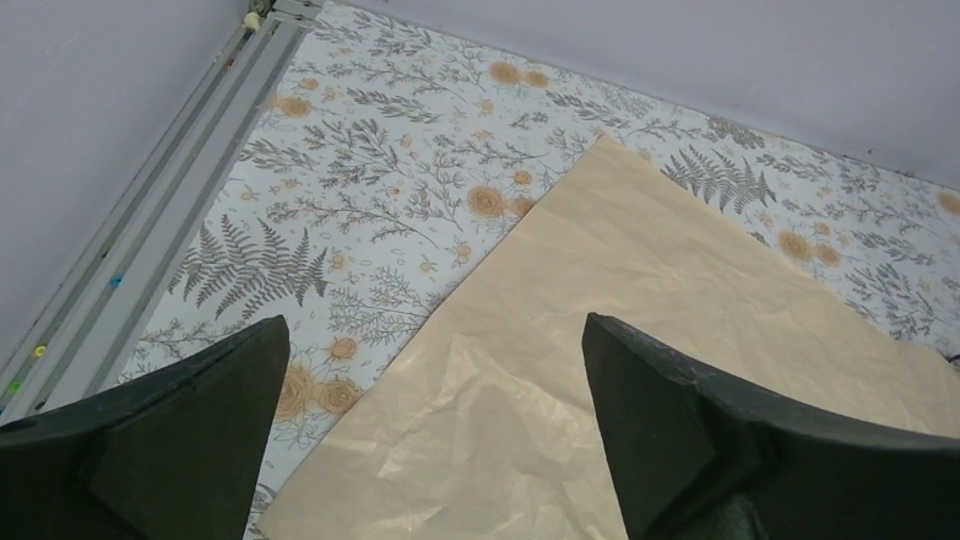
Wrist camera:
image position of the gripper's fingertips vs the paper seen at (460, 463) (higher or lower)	Higher.
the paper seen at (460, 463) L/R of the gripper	Right.
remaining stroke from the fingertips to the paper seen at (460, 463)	5.5 cm.
